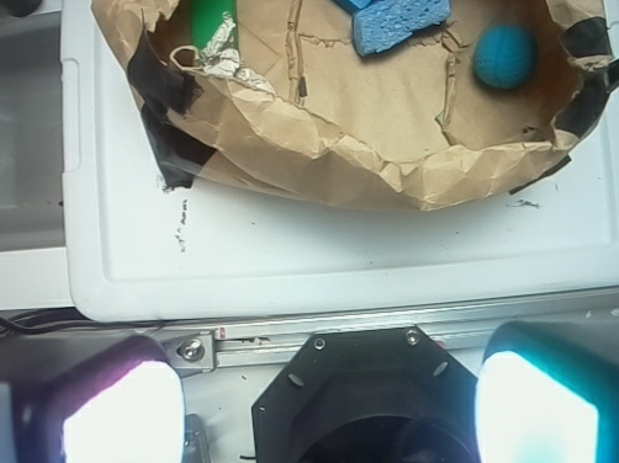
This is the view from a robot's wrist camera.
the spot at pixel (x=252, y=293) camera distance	28.5 centimetres
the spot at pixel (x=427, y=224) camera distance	28.1 centimetres
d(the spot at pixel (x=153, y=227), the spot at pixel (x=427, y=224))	19.2 centimetres
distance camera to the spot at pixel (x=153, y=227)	28.8 centimetres
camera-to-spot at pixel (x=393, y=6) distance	26.0 centimetres
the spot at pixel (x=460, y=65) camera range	27.3 centimetres
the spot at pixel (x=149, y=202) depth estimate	28.8 centimetres
